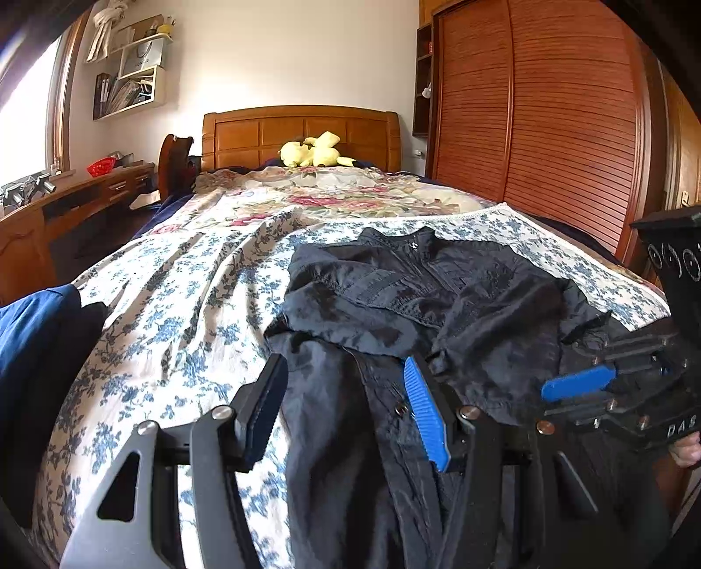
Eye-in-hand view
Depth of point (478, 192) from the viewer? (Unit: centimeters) Roughly 128.6 cm.
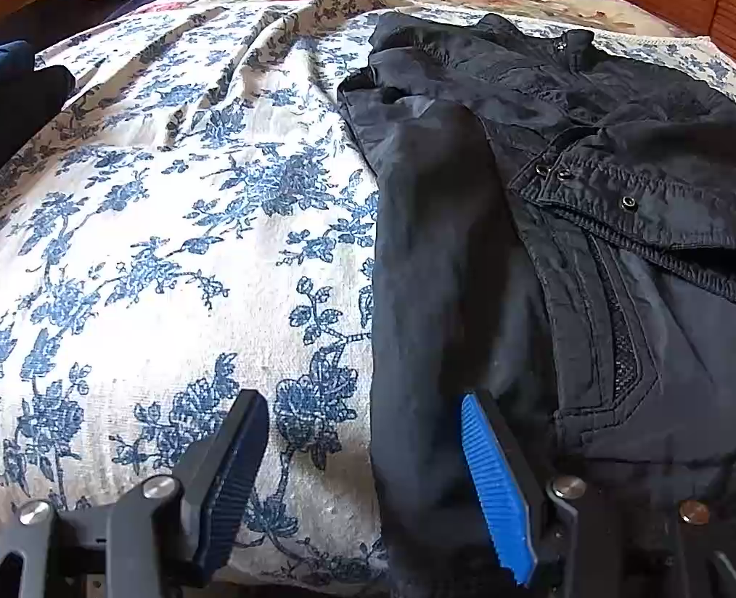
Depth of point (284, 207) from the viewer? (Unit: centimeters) Roughly 20.4 cm.
